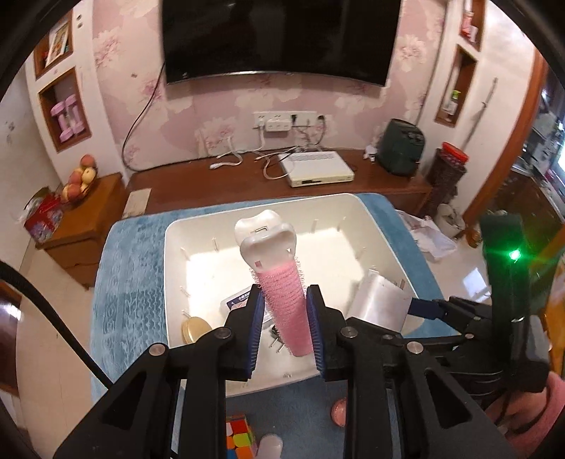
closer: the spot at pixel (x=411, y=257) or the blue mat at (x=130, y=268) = blue mat at (x=130, y=268)
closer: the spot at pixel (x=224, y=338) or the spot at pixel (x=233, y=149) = spot at pixel (x=224, y=338)
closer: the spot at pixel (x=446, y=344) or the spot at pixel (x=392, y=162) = spot at pixel (x=446, y=344)
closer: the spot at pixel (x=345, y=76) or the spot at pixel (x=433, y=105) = spot at pixel (x=345, y=76)
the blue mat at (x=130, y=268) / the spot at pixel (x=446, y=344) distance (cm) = 45
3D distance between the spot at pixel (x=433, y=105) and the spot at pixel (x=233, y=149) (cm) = 129
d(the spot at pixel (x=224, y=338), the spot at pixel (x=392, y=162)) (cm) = 128
